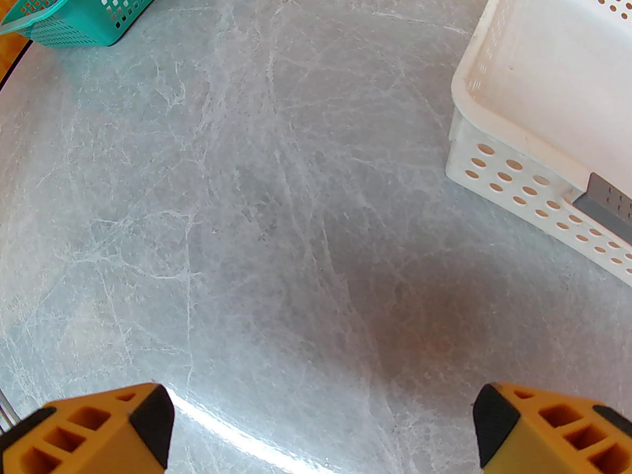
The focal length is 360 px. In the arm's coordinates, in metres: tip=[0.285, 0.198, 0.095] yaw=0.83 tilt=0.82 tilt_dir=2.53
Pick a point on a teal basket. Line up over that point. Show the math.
Teal basket: at (110, 0)
Where the gripper would land: (344, 374)
Gap right in the picture: about -0.211 m
Gap up in the picture: about 0.308 m
Picture right, in the arm's axes = (cos(yaw), sin(yaw)) = (cos(0.83), sin(0.83)) = (0.675, 0.738)
Picture up, in the arm's axes = (-sin(yaw), cos(yaw)) = (-0.738, 0.675)
Move = gap right * picture right + gap up * picture up = -0.211 * (0.675, 0.738) + 0.308 * (-0.738, 0.675) = (-0.370, 0.052) m
Target = tip + move = (0.285, 0.198) + (-0.370, 0.052) = (-0.085, 0.250) m
Length of the move = sqrt((-0.370)^2 + 0.052^2) = 0.374 m
Lined up to begin with (within 0.02 m)? 0.374 >= 0.02, so no
